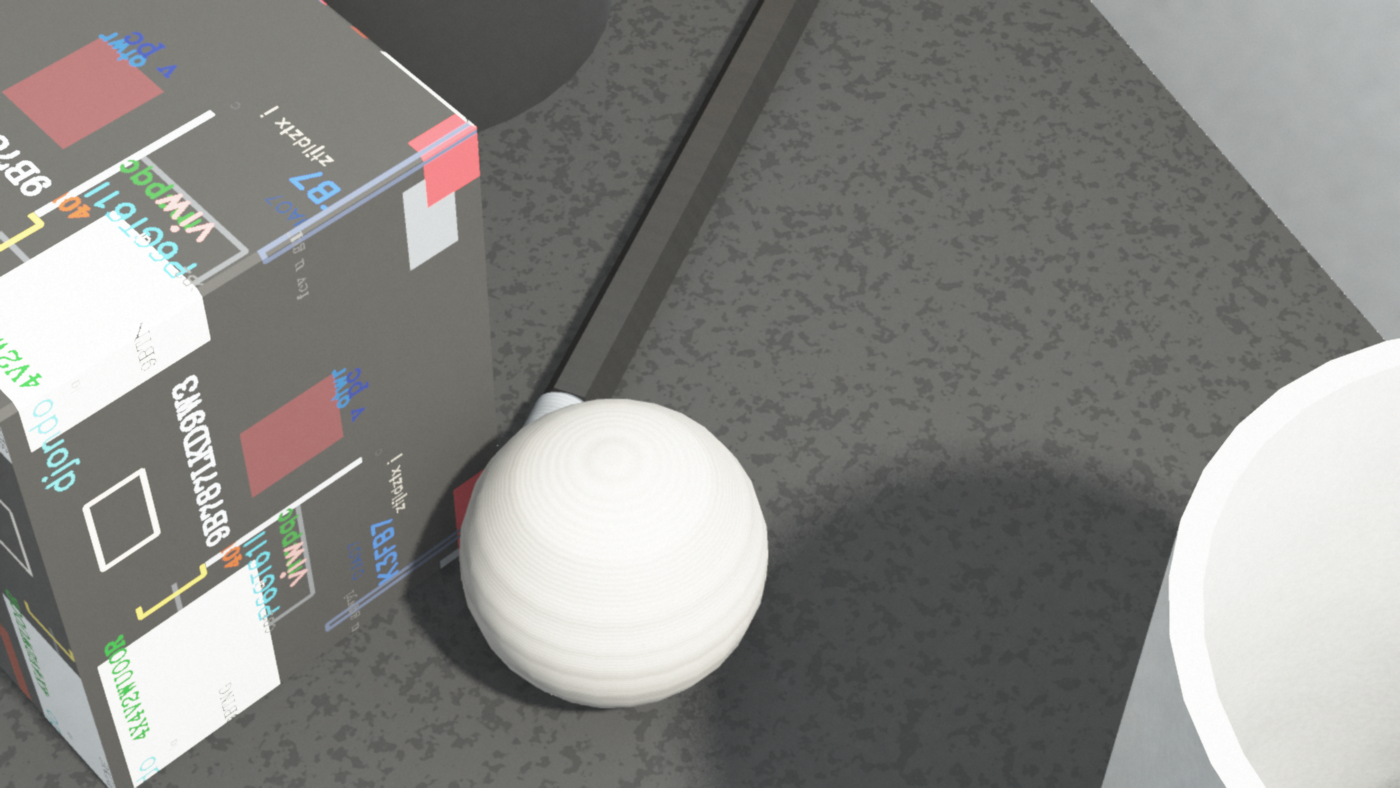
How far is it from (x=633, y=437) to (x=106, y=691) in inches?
2.80

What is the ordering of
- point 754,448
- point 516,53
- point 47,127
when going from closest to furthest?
point 47,127 < point 754,448 < point 516,53

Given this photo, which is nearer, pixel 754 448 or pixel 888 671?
pixel 888 671

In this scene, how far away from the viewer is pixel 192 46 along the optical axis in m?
0.29

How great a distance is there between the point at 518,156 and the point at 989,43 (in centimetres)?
8.2

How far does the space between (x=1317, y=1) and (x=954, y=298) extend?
0.07 m

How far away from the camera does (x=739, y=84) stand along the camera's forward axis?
39.1 cm

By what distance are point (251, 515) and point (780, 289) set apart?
105 millimetres

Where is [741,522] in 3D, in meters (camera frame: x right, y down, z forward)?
(0.005, 0.016, 0.309)

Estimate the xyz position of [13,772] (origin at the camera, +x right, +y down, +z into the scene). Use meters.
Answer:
(-0.089, 0.049, 0.320)

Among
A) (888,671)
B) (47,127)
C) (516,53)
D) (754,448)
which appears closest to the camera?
(47,127)

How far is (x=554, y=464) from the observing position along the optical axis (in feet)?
1.00

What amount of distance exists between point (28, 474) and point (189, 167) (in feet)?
0.13

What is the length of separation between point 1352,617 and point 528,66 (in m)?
0.17

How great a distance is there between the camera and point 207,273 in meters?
0.27

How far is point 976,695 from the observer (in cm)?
33.1

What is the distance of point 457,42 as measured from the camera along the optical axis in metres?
0.38

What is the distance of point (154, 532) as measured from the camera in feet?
0.94

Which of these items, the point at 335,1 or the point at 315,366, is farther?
the point at 335,1

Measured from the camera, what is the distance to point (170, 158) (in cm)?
28.0

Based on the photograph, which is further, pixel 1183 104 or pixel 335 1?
pixel 1183 104

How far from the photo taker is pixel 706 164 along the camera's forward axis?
379 millimetres

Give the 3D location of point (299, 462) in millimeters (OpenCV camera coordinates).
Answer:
(-49, 8, 300)
